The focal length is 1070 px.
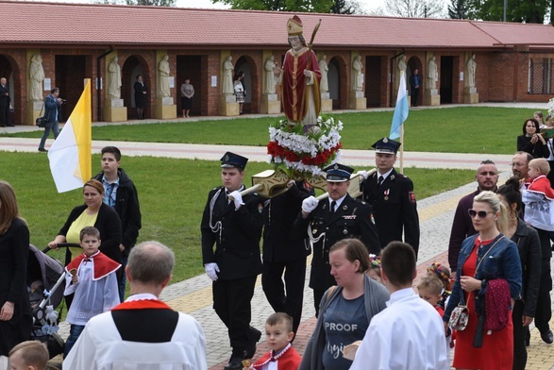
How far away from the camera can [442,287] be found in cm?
820

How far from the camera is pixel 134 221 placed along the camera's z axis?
10.4 metres

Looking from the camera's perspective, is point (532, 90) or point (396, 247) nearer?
point (396, 247)

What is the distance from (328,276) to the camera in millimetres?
9048

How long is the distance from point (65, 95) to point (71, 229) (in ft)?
111

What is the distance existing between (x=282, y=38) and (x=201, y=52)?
4.19m

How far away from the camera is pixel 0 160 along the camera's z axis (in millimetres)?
25281

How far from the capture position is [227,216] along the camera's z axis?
9.46 metres

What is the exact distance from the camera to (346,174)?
8.95 m

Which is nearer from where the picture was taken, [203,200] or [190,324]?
[190,324]

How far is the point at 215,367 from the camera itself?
9.44m

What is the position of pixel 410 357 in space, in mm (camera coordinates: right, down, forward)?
(658, 851, 5261)

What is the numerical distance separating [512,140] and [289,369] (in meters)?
27.4

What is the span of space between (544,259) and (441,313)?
5.46 ft

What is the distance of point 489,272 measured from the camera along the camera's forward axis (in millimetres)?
7264

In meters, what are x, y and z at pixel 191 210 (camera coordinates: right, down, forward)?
(-1.50, 0.45, 18.60)

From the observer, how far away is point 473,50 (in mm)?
56511

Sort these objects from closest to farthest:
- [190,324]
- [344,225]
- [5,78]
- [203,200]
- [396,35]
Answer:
[190,324] < [344,225] < [203,200] < [5,78] < [396,35]

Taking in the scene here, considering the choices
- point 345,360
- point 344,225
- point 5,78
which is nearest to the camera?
point 345,360

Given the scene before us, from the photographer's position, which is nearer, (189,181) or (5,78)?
(189,181)

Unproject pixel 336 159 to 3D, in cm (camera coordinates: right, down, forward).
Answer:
(55, -24, 994)

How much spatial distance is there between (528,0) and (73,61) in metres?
40.9

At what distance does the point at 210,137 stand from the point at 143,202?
1423 cm
